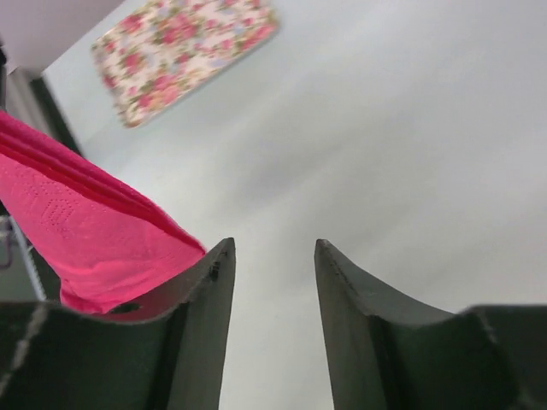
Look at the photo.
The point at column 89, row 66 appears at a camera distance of 60.4 centimeters.
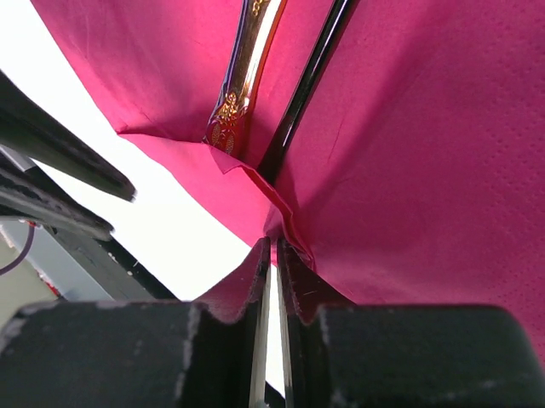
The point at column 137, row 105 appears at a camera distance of 15.8 centimeters.
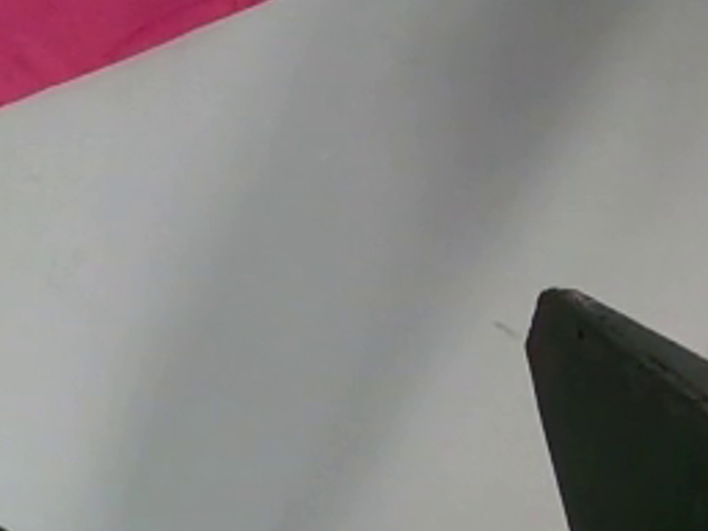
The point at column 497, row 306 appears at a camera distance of 32.2 centimeters.
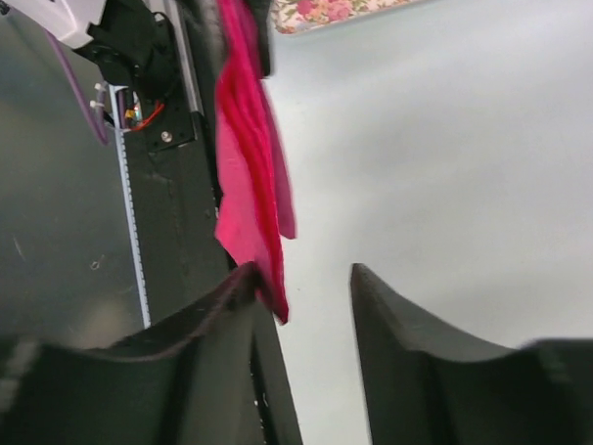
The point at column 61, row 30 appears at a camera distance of 39.9 centimeters.
